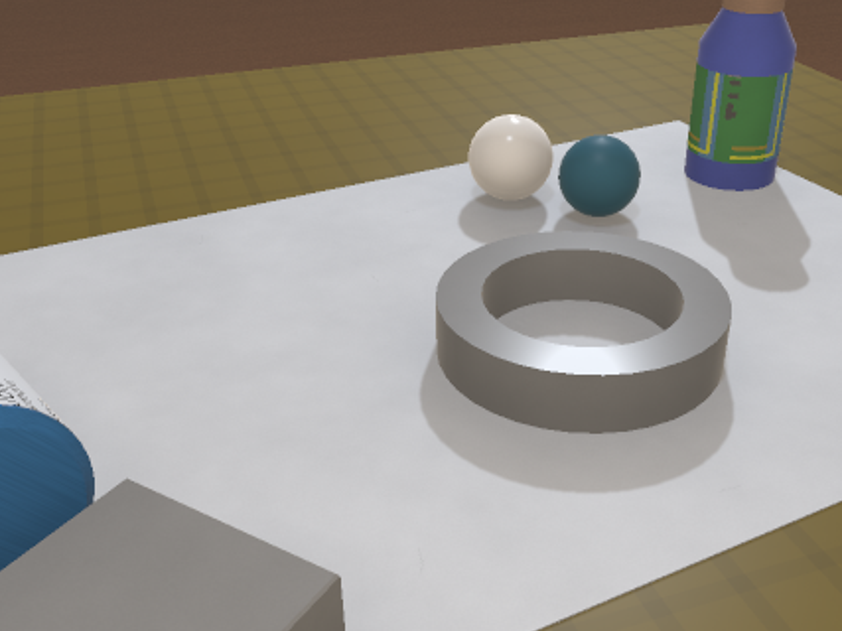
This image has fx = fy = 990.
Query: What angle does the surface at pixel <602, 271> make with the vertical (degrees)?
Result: around 0°
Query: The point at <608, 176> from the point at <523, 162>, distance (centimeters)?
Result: around 4.3 cm
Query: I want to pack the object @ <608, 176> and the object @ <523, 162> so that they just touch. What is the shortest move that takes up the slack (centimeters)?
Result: around 0.6 cm
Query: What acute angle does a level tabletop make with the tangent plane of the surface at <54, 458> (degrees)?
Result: around 90°
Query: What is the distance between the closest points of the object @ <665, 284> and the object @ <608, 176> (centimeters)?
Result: around 5.3 cm
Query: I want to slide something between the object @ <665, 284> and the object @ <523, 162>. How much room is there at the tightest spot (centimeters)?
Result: around 7.2 cm
